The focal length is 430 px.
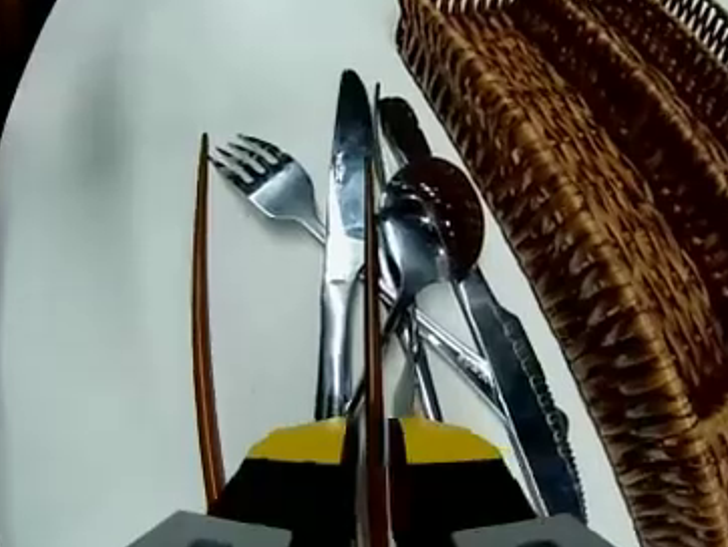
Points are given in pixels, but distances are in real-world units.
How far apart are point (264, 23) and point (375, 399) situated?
9.42 inches

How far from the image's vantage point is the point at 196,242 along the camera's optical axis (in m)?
0.177

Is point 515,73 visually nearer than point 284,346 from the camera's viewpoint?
No

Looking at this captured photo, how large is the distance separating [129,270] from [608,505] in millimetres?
226

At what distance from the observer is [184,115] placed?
0.209 meters

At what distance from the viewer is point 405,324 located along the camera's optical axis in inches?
6.13

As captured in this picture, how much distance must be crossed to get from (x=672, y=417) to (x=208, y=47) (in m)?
0.302

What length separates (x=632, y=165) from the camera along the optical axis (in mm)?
180

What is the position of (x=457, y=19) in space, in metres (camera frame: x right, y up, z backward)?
(0.058, 0.156, -0.225)

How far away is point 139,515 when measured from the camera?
132 mm

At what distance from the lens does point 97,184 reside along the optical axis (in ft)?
0.634

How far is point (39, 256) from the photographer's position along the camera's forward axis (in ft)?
0.582

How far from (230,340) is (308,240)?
0.053 m

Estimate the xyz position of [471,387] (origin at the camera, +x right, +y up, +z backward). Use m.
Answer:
(0.040, -0.043, -0.151)

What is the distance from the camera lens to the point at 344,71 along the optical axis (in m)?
0.200

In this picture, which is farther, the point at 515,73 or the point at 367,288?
the point at 515,73

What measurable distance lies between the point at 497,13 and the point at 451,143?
118mm

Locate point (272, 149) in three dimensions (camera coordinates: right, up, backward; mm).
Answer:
(-41, 55, -181)

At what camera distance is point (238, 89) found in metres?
0.215

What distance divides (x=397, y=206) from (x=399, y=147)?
0.038 meters

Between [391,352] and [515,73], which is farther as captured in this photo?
[515,73]
